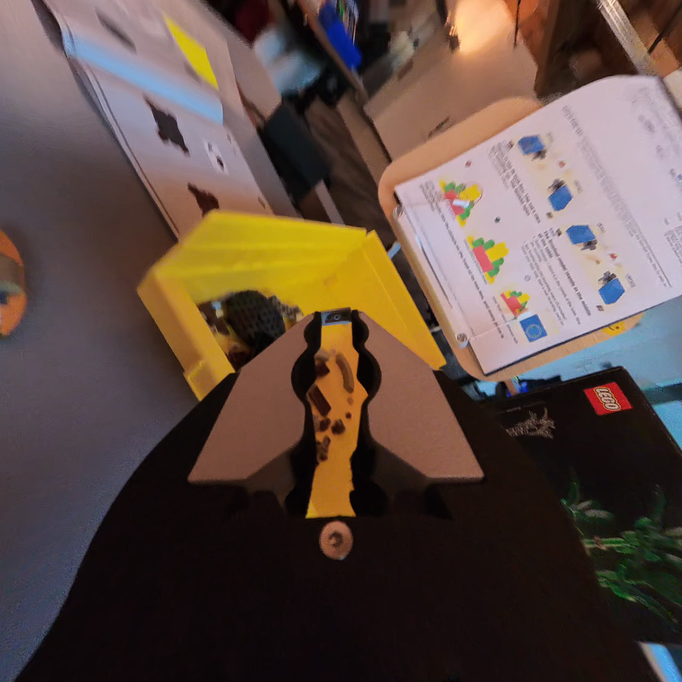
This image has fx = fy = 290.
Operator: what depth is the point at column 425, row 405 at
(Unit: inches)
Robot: 3.3 in.
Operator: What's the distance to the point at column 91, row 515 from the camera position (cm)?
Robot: 14.6 cm.
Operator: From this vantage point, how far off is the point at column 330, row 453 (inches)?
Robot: 11.4 in.
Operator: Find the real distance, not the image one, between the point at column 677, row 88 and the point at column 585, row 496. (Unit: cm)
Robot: 503.2 cm.
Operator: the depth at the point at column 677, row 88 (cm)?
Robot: 294.3 cm.
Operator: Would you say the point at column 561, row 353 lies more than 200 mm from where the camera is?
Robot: Yes.
